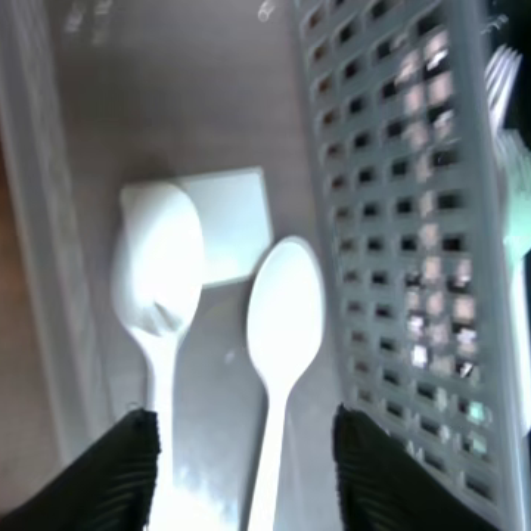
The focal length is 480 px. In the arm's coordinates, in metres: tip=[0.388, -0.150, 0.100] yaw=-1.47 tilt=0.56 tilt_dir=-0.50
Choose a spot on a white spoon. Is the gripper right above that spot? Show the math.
White spoon: at (288, 300)
Spot straight below the gripper: (150, 346)
Gap right in the picture ~ 0.055 m
Gap up in the picture ~ 0.020 m
Picture right, in the arm's axes = (cos(yaw), sin(yaw)) = (cos(-1.47), sin(-1.47)) = (0.101, -0.995)
Picture up, in the arm's axes = (-sin(yaw), cos(yaw)) = (0.995, 0.101)
Move = gap right * picture right + gap up * picture up = 0.055 * (0.101, -0.995) + 0.020 * (0.995, 0.101) = (0.025, -0.053) m
Goal = tip + move = (0.388, -0.150) + (0.025, -0.053) = (0.413, -0.203) m
Distance to move = sqrt(0.025**2 + (-0.053)**2) = 0.059 m
Lined up (within 0.02 m)? 0.059 >= 0.02, so no
